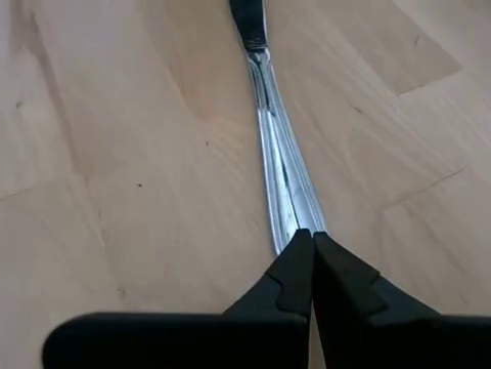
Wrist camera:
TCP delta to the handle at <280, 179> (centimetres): left by 1.0; up by 1.4; forward by 2.0
